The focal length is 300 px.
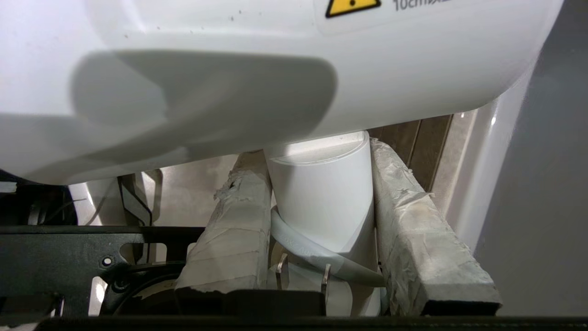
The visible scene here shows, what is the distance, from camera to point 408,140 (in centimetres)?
51.6

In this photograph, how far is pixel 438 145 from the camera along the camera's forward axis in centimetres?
45.7

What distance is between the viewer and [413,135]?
50.6 centimetres

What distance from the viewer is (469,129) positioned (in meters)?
0.440
